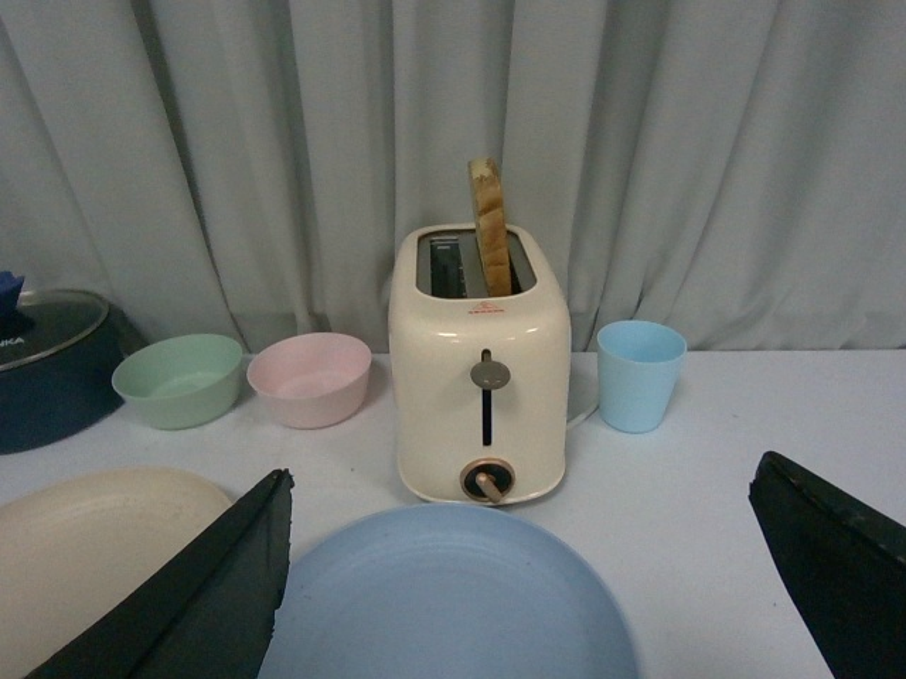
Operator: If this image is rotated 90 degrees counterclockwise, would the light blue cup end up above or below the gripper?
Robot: Above.
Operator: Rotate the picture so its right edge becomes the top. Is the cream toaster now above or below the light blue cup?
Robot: Below.
